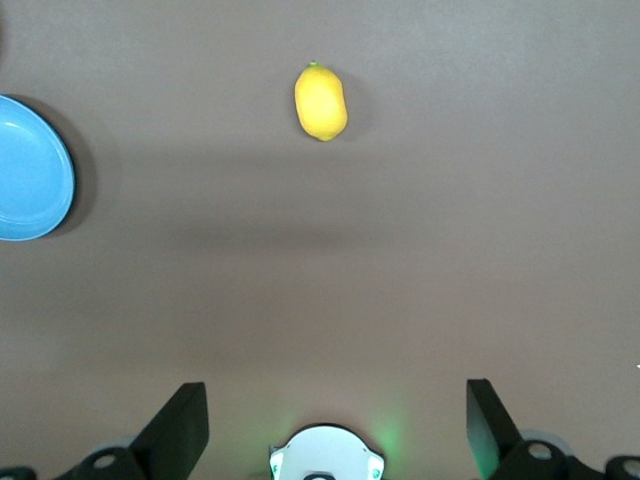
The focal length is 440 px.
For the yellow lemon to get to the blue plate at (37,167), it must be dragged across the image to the left.
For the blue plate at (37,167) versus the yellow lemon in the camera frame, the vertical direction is down.
